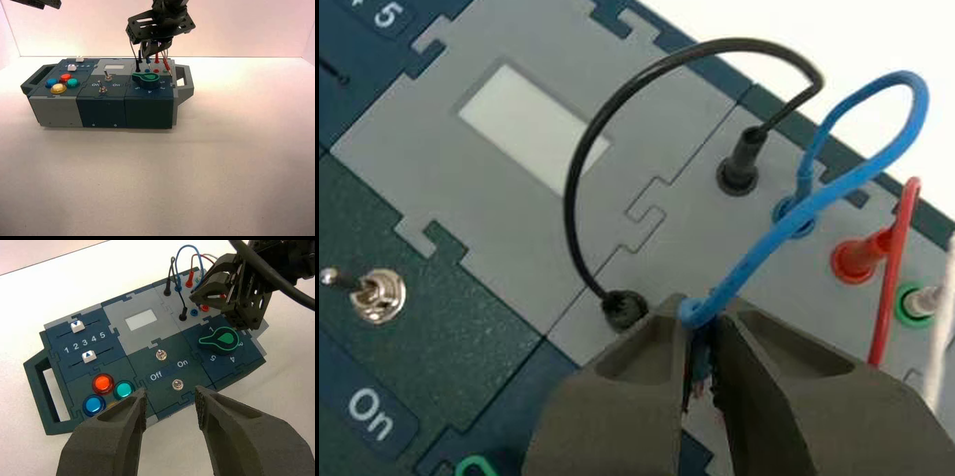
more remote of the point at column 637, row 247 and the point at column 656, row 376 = point at column 637, row 247
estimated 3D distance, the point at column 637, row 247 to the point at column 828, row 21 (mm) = 109
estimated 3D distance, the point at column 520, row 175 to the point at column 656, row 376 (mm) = 119
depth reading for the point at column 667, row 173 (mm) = 191
